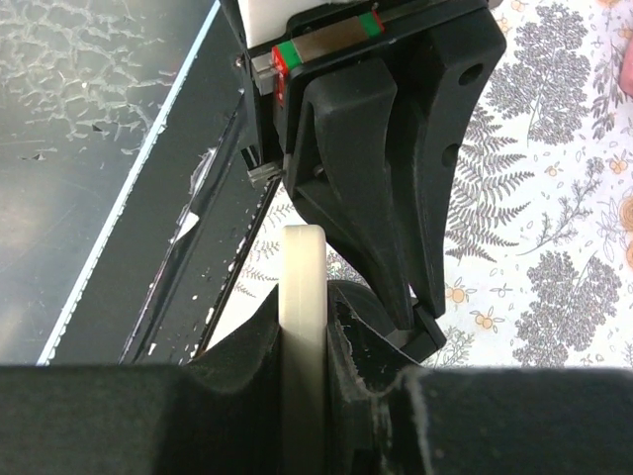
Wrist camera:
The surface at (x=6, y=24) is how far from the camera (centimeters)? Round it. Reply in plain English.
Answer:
Its depth is about 43 cm.
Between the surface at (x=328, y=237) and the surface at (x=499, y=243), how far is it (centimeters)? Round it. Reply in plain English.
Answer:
Straight line: 27 cm.
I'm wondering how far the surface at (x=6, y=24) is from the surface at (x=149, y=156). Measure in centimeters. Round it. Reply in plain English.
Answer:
That's roughly 21 cm.
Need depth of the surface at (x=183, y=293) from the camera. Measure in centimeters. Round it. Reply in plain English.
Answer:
39 cm from the camera.
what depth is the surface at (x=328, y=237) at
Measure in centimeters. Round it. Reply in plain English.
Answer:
The surface at (x=328, y=237) sits about 20 cm away.
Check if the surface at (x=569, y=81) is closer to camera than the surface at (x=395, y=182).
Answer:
nope
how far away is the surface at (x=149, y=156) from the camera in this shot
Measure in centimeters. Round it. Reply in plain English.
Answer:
Roughly 41 cm.
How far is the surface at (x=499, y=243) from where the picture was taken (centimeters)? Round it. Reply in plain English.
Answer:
Looks like 41 cm.
